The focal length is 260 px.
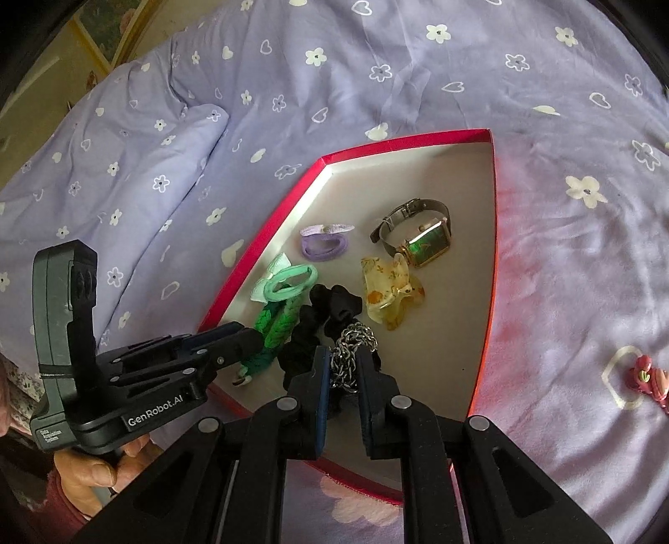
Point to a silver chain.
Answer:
(349, 350)

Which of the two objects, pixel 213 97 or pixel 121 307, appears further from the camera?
pixel 213 97

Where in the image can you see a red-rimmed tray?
(485,318)

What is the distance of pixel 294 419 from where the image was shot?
0.071 meters

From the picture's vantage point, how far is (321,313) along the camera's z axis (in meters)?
0.159

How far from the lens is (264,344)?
0.571ft

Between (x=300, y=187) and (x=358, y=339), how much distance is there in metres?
0.212

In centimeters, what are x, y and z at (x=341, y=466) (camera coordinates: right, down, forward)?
(0.1, 8.8, 10.5)

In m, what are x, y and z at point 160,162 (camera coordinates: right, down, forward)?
(-0.442, -0.306, 0.466)

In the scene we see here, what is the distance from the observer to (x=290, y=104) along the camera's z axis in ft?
1.421

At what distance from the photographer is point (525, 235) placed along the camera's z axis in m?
0.140

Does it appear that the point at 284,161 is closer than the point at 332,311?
No

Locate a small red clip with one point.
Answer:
(648, 377)

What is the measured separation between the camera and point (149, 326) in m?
0.292

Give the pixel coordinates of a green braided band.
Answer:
[278, 327]

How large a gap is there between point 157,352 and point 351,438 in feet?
0.485

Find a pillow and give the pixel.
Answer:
(126, 176)

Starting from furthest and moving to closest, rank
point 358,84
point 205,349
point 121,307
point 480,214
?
1. point 121,307
2. point 358,84
3. point 480,214
4. point 205,349

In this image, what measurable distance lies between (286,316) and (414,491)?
151mm

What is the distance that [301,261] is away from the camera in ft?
0.758

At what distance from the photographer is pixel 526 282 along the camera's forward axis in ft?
0.406

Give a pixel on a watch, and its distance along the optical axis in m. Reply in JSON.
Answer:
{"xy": [418, 234], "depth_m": 0.154}

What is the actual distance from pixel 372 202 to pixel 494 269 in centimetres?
15.2
